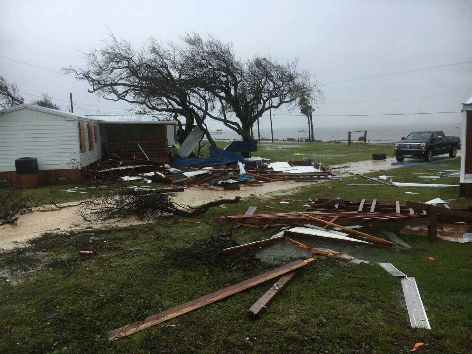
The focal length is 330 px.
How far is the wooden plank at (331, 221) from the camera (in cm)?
666.8
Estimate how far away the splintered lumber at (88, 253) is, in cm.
579.3
